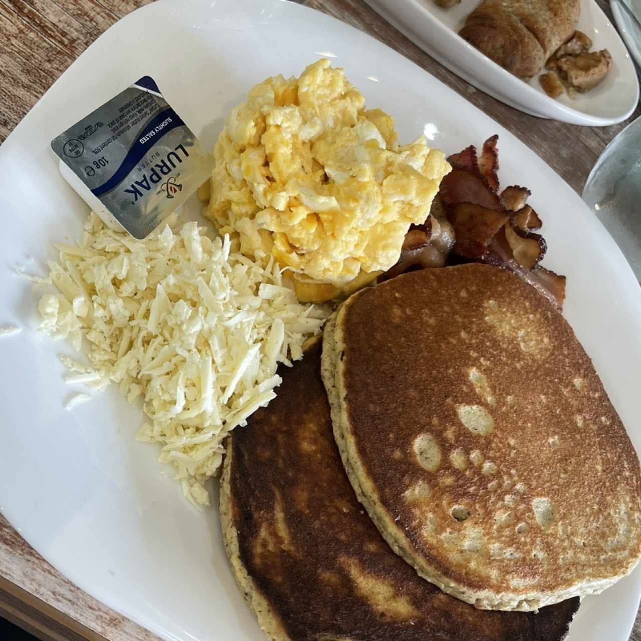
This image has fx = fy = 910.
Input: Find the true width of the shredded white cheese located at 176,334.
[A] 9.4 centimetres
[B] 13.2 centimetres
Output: A
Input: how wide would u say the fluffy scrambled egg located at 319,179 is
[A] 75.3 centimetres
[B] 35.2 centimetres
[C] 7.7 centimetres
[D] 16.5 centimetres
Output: C
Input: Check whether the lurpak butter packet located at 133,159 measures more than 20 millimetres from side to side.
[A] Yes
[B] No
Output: A
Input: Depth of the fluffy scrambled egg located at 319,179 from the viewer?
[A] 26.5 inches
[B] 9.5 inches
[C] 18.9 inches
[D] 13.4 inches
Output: D
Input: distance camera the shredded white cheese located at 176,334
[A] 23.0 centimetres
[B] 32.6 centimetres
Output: B
